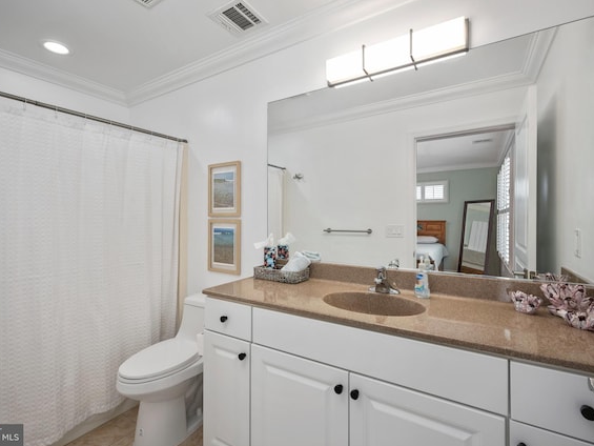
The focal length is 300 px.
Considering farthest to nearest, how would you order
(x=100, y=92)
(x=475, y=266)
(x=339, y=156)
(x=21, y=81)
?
(x=100, y=92) > (x=21, y=81) > (x=339, y=156) > (x=475, y=266)

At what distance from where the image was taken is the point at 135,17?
5.47ft

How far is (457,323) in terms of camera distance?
3.47 ft

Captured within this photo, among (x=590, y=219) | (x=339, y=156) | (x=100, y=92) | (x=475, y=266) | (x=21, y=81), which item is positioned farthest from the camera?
(x=100, y=92)

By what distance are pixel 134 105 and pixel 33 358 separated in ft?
7.00

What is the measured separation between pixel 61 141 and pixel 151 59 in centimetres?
90

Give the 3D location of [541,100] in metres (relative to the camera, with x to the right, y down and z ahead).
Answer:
(1.04, -0.52, 1.31)

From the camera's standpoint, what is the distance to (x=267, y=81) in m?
1.92

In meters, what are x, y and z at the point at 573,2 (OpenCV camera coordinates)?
(1.09, -0.87, 1.22)

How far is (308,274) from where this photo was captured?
1.77 metres

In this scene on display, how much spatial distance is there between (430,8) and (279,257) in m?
1.52

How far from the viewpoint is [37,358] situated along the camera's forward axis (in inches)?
61.0

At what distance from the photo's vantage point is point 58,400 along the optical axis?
1615mm

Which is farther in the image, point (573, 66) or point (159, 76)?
point (159, 76)

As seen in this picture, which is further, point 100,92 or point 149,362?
point 100,92

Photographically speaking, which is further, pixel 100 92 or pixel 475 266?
pixel 100 92

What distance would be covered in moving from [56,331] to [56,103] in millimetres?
1782

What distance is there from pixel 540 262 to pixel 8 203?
2.49 metres

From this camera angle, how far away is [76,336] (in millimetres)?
1695

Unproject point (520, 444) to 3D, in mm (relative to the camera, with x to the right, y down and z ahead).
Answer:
(613, 607, 837)

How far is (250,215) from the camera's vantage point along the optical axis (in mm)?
2002

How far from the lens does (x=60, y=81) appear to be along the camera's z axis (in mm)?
2279

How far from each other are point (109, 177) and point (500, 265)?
87.0 inches
